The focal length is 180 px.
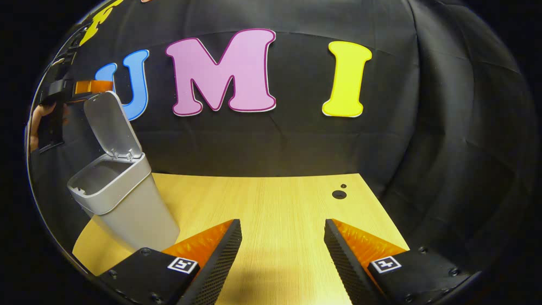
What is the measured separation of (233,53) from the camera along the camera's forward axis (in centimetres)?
45.6

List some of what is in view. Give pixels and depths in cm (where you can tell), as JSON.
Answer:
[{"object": "bin", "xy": [127, 207]}, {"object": "light wooden desktop", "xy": [273, 207], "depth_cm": 56.9}]

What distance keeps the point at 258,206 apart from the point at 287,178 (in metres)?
0.22

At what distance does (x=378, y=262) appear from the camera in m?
0.06

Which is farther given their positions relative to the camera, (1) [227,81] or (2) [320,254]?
(1) [227,81]

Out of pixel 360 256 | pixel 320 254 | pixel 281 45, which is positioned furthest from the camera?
pixel 281 45

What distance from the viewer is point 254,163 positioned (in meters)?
0.70

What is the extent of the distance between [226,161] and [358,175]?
1.972 feet

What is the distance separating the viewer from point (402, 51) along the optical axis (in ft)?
1.54

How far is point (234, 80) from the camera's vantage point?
502 millimetres

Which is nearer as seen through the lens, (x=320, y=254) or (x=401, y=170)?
(x=320, y=254)

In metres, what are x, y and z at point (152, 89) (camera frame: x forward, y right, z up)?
(0.478, -0.423, 0.252)

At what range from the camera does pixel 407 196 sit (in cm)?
66.2

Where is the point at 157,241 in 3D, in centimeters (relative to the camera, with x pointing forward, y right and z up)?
(31.5, -29.1, -25.6)

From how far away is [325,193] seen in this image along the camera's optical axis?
2.082 feet

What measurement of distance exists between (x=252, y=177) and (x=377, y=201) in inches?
21.03

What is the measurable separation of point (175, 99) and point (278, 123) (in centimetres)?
37.7

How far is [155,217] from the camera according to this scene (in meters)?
0.33
